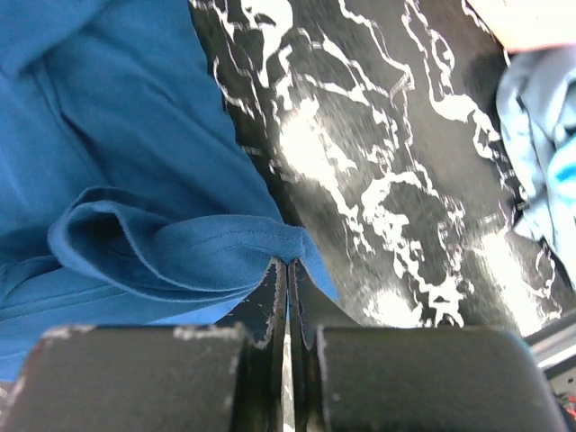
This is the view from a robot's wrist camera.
Give me the depth of point (148, 133).
A. 34.9 centimetres
B. 20.8 centimetres
B.
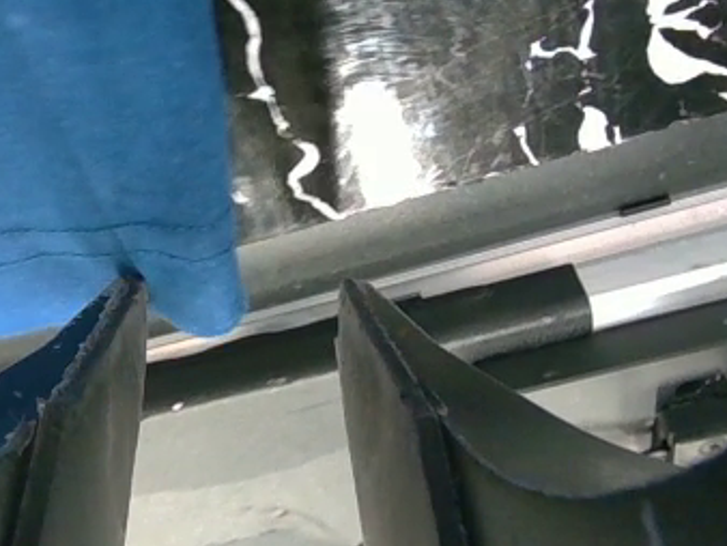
Give me the depth of point (31, 196).
A. 12.9 centimetres
B. 8.8 centimetres
A.
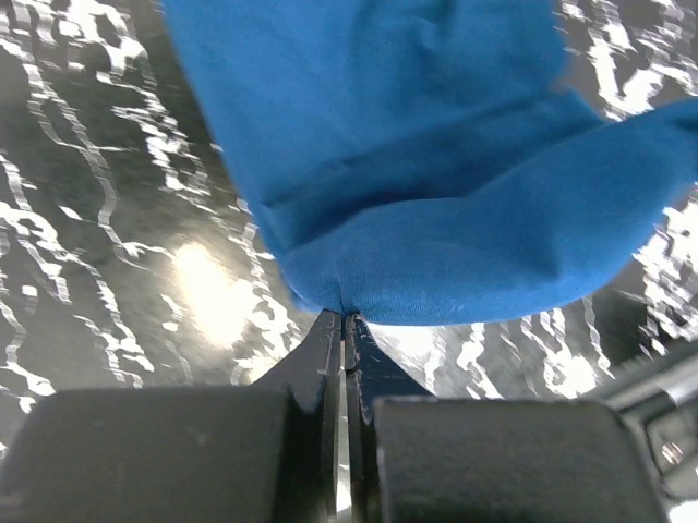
Give me the depth of point (611, 374).
A. 61.9 centimetres
B. 34.8 centimetres
C. 19.6 centimetres
B.
